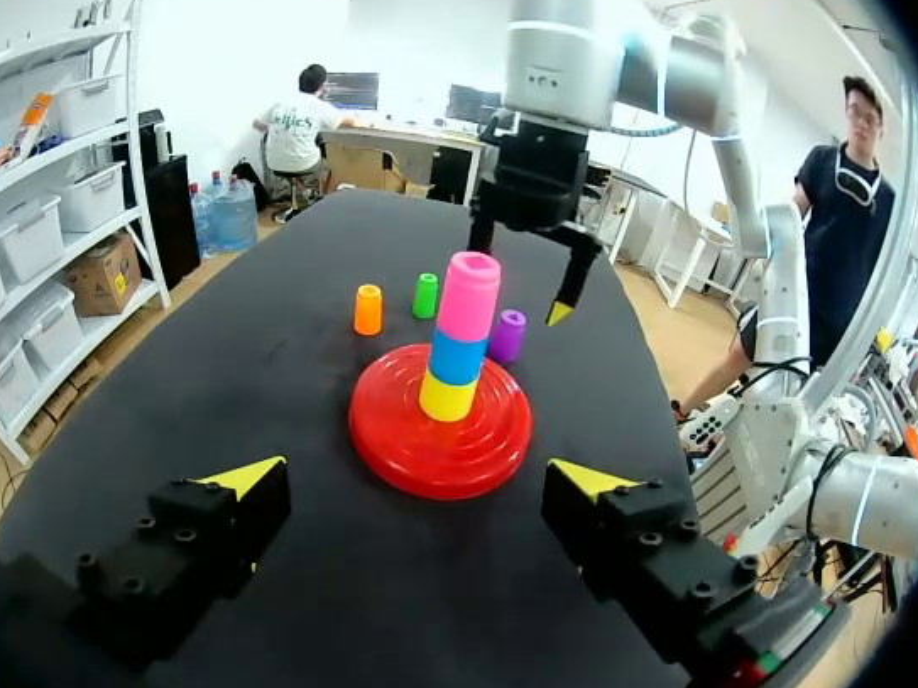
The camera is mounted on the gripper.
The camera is 26.8 cm above the tabletop.
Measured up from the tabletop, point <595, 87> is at 30.7 cm.
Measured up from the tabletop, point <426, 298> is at 2.7 cm.
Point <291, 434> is 0.0 cm above the tabletop.
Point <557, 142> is 25.4 cm above the tabletop.
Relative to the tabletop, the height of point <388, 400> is 2.5 cm.
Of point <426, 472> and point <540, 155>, point <426, 472> is lower.
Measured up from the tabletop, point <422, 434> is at 2.4 cm.
